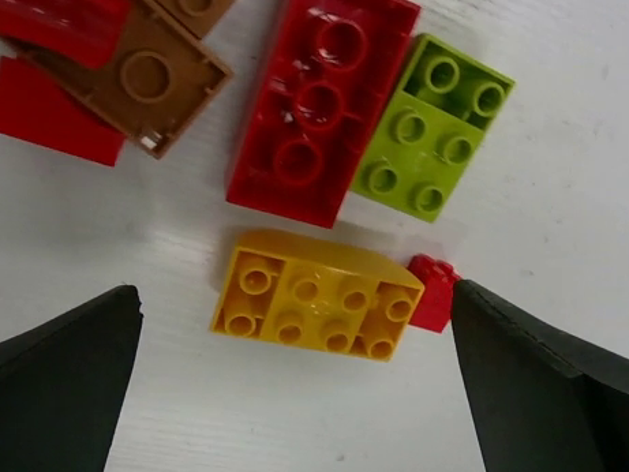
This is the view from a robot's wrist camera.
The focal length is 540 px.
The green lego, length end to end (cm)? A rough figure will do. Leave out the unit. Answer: 5
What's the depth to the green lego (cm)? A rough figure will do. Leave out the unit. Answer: 15
